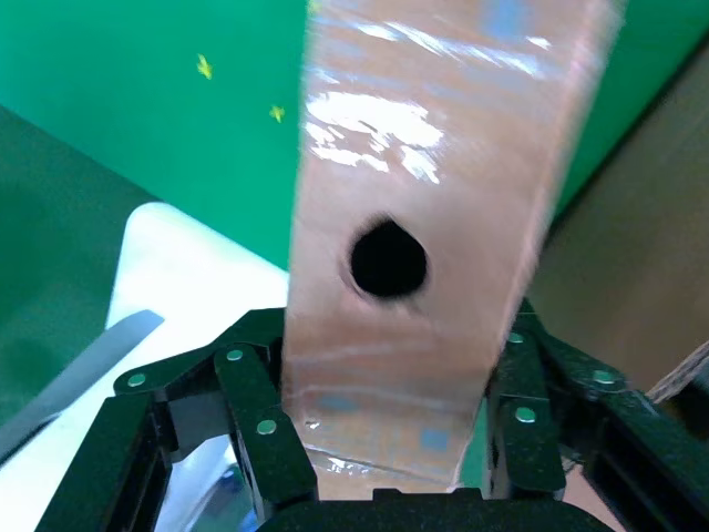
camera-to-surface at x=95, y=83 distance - 392 millimetres
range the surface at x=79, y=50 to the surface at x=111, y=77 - 30 millimetres
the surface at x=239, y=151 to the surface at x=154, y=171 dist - 89 millimetres
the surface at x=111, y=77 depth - 384 millimetres
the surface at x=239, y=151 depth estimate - 384 millimetres
